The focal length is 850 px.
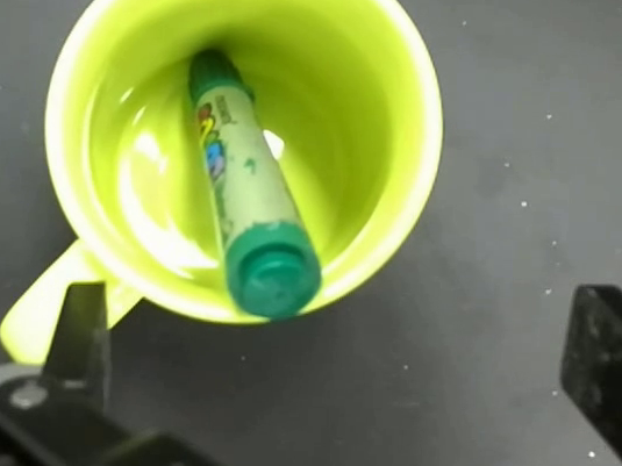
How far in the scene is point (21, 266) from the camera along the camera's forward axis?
0.269 m

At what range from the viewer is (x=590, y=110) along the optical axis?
0.970 ft

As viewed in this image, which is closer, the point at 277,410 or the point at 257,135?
the point at 257,135

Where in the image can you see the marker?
(254, 178)

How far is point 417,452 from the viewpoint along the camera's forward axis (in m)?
0.282

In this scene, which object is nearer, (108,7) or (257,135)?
(108,7)

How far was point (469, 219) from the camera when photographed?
0.289 m

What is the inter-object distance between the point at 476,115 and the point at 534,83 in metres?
0.022

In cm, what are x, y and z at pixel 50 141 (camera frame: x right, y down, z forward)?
(-5.6, -2.0, 17.7)

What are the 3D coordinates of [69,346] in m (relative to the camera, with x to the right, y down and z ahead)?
(-0.037, 0.018, 0.128)

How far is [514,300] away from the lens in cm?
28.9

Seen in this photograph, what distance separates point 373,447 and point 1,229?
0.459 feet

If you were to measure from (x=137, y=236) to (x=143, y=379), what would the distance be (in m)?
0.048

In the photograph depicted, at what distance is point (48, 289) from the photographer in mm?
194

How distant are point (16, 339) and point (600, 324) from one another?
0.413 feet

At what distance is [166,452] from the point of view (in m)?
0.095

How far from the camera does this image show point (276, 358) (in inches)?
10.96
